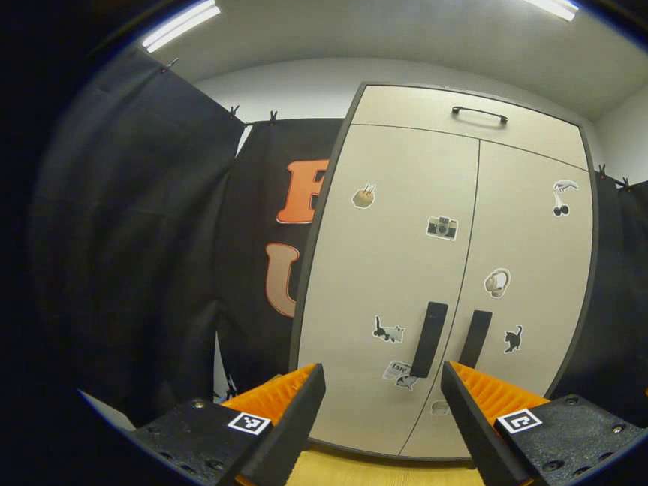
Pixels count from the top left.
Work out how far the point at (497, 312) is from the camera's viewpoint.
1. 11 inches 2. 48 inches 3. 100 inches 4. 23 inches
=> 1.
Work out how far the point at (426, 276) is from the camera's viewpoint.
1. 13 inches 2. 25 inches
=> 1.
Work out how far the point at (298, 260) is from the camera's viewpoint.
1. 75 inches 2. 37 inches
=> 2.
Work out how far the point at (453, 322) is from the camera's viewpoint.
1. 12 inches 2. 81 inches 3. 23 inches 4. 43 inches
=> 1.
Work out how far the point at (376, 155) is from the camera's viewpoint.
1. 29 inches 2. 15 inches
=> 2.
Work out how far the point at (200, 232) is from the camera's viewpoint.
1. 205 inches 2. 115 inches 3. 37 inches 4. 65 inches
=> 3.
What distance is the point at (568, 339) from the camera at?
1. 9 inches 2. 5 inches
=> 1.
